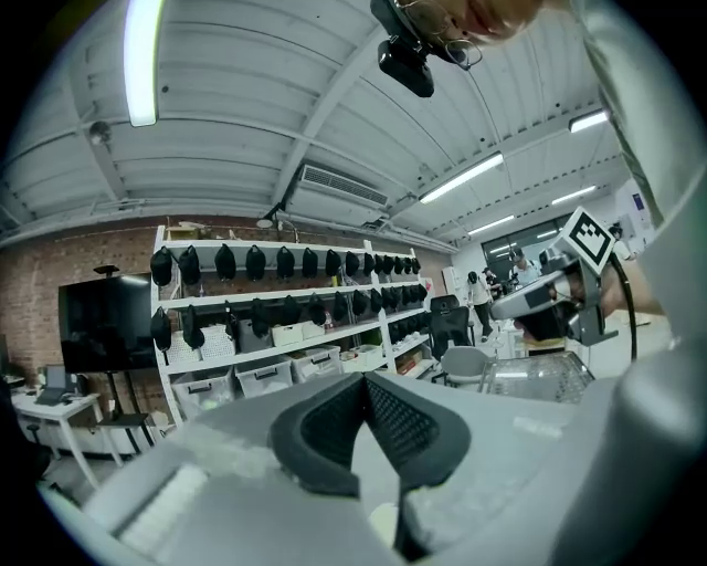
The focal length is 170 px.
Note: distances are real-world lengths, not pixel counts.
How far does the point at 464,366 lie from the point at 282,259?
1656 millimetres

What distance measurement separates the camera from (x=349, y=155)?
1.362 meters

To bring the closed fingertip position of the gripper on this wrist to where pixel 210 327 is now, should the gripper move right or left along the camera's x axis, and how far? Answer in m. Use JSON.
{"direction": "left", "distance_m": 0.988}

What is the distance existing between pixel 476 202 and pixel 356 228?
258.7 centimetres

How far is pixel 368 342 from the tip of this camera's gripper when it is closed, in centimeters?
216.6

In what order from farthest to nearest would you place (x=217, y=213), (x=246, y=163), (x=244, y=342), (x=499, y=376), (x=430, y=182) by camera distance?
1. (x=430, y=182)
2. (x=217, y=213)
3. (x=246, y=163)
4. (x=244, y=342)
5. (x=499, y=376)

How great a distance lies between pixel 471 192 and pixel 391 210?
5.059 ft

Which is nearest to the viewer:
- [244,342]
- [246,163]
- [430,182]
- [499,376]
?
[499,376]

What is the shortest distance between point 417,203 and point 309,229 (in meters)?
1.886

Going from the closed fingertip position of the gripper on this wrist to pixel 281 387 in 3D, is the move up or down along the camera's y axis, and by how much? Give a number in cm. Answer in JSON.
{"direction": "down", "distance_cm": 73.3}

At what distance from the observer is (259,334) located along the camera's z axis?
105.4 centimetres

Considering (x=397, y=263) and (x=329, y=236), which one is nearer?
(x=397, y=263)

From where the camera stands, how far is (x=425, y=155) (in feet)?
5.416

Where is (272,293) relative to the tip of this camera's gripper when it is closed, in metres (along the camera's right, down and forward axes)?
(-0.659, -0.005, 1.081)

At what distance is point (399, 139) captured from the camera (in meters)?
1.424

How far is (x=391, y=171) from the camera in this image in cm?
191.2

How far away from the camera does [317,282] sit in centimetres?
209.1

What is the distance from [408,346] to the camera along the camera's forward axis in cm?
203.3

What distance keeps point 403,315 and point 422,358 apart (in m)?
0.960

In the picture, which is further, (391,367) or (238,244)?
(391,367)

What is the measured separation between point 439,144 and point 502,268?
4.289 metres

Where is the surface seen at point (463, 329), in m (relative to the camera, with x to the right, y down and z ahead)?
(1.192, 0.483, 1.666)

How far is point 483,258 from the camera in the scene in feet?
13.862

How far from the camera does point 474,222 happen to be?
3.468 meters

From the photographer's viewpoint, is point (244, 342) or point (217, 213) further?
point (217, 213)

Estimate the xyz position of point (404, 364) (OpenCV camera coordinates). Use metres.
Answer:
(0.662, 1.082, 2.167)

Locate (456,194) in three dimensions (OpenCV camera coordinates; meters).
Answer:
(1.763, -1.660, 2.484)
